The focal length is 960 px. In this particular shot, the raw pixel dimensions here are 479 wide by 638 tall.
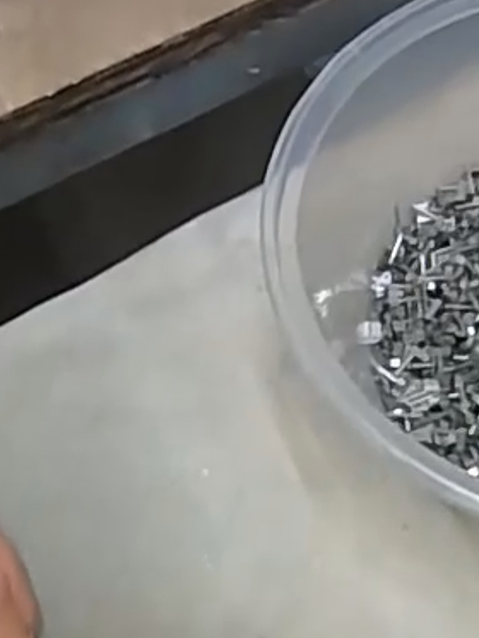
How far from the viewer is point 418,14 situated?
225 mm

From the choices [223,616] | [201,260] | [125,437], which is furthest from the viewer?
[201,260]

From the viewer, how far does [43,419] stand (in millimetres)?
271

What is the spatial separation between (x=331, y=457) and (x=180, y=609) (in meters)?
0.053

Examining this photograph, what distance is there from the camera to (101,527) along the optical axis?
254mm

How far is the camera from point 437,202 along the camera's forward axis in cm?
26.3

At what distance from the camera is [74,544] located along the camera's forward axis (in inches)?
9.99

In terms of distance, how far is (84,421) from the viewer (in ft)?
0.881

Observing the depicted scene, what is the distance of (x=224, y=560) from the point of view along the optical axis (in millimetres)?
245

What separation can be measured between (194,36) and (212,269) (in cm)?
7.4

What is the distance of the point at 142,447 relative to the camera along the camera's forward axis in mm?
262

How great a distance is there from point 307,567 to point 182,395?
0.191ft

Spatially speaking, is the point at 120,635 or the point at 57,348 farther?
the point at 57,348

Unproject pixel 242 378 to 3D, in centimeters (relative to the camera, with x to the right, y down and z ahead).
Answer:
(0.1, 1.6, 26.6)

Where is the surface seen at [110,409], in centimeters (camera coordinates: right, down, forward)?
(-3.5, 2.5, 26.9)

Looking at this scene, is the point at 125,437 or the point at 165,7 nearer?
the point at 125,437

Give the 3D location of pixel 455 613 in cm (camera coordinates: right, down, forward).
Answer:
(5.2, 7.0, 23.0)

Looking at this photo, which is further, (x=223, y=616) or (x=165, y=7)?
(x=165, y=7)

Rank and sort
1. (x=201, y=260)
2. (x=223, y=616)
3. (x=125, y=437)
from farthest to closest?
(x=201, y=260)
(x=125, y=437)
(x=223, y=616)

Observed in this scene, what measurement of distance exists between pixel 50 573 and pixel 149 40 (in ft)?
0.514

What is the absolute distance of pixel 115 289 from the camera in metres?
0.294

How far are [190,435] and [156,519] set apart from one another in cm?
2.3

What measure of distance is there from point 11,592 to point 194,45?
0.169 metres
